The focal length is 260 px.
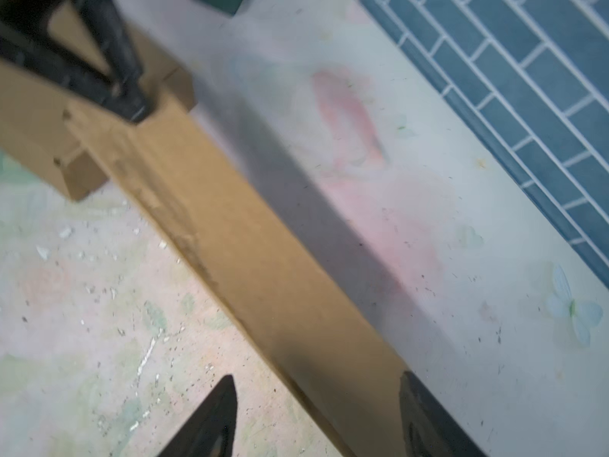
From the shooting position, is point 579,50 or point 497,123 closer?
point 579,50

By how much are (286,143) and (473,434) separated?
0.42 metres

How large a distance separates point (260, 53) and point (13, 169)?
1.082 feet

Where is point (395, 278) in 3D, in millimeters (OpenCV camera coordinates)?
(121, 62, 336)

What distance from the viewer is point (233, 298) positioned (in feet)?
0.44

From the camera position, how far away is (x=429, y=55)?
0.48m

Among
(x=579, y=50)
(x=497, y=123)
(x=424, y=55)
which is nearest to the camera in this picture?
(x=579, y=50)

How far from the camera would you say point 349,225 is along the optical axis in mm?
347

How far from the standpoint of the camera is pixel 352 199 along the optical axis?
36.0cm

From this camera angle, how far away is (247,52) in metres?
0.40

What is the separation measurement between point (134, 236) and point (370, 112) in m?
0.37

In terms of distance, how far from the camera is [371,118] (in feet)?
1.36

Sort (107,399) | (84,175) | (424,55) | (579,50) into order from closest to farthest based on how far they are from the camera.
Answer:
(107,399) → (84,175) → (579,50) → (424,55)

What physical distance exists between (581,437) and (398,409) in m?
0.41

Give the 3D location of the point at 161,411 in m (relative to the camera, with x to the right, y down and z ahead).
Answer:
(-0.135, 0.162, 0.244)

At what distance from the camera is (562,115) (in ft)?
1.23

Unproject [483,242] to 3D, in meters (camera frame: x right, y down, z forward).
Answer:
(0.274, 0.020, 0.384)

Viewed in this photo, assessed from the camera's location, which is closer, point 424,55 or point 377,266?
point 377,266

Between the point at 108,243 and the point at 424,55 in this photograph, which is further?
the point at 424,55

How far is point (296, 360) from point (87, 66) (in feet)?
0.66

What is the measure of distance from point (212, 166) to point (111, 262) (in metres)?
0.20

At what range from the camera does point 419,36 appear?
47.9 cm

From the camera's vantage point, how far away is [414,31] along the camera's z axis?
0.48 meters
